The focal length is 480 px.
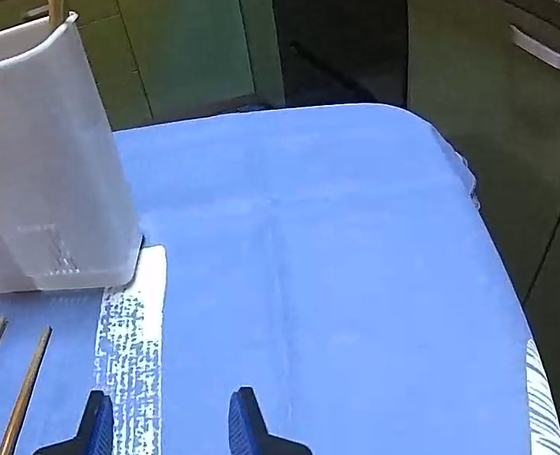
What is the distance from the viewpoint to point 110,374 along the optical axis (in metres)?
0.234

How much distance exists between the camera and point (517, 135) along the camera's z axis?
2.151 feet

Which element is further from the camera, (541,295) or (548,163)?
(541,295)

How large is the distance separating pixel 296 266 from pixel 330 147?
0.417 ft

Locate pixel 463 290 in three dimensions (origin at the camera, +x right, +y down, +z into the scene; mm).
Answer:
(109, 33, 264)

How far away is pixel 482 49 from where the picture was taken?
652mm

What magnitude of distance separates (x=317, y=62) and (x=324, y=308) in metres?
1.076

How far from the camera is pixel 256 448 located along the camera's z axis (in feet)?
0.306

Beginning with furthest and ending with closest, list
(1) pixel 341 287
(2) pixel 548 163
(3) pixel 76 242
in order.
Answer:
(2) pixel 548 163
(1) pixel 341 287
(3) pixel 76 242

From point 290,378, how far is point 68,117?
0.545ft

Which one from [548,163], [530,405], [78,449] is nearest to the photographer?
[78,449]

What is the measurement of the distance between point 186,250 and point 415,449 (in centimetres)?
18.3

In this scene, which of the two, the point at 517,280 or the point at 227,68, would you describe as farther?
the point at 227,68

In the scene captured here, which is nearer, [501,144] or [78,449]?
[78,449]

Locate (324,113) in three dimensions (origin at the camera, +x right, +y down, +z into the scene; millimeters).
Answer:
(41, -99, 410)

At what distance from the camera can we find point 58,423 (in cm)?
21.2

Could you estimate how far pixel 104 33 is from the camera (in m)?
1.400

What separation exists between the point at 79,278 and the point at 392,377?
191mm

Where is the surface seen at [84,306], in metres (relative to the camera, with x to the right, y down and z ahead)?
(-0.119, 0.047, 0.270)

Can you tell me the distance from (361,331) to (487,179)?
2.037 feet

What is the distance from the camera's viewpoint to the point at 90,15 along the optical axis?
1342mm

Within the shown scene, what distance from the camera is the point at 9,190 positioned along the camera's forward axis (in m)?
0.218

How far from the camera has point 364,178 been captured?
341 mm
